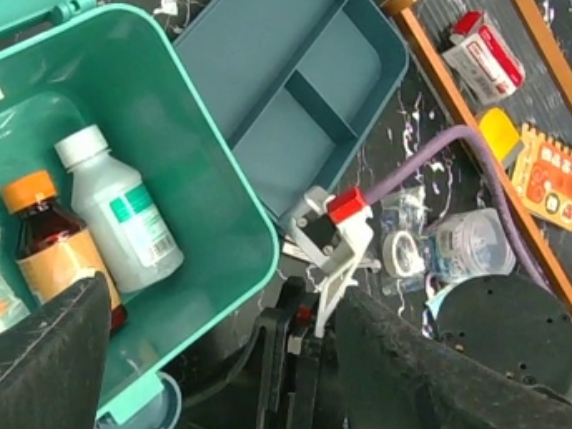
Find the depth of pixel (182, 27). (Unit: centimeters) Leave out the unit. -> 46.5
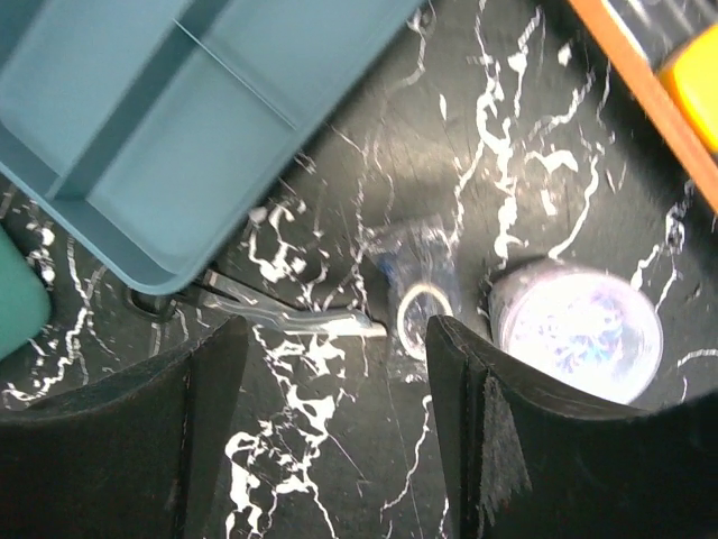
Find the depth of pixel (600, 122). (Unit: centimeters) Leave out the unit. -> 20.6
